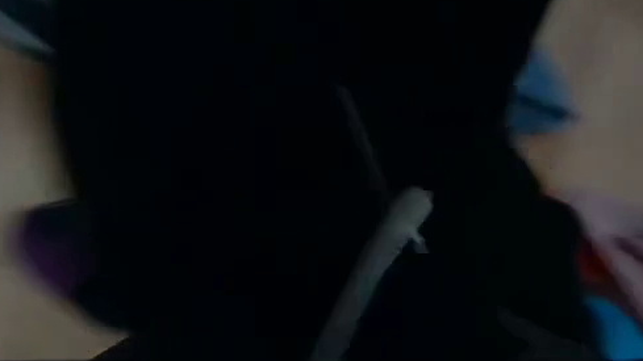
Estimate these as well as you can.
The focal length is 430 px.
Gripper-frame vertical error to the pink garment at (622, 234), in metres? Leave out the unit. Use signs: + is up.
-0.058
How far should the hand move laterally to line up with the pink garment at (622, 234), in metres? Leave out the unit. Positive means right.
+0.211
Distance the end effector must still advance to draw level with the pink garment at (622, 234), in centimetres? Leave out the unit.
15.2
